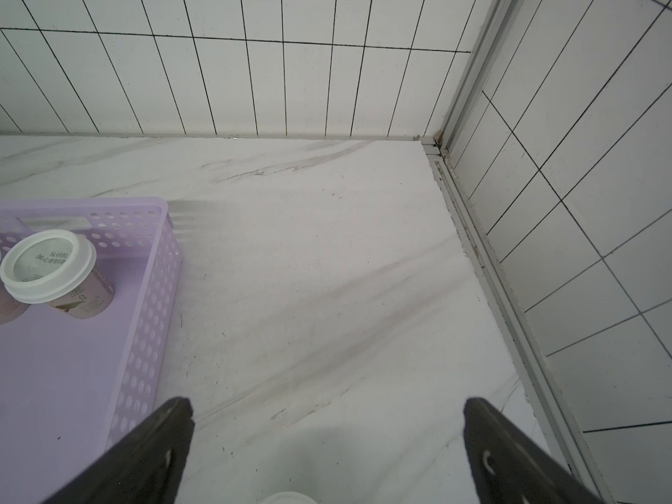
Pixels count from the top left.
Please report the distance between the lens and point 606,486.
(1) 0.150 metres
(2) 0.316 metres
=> (2) 0.316 metres
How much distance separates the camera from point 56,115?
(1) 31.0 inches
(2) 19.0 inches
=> (2) 19.0 inches
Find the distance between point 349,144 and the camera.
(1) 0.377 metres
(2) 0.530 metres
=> (2) 0.530 metres
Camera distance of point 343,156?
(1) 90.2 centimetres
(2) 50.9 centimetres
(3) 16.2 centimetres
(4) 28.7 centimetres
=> (2) 50.9 centimetres
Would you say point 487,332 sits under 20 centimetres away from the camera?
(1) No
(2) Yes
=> (1) No
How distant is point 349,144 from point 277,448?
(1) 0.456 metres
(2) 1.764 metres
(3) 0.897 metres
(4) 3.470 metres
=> (1) 0.456 metres
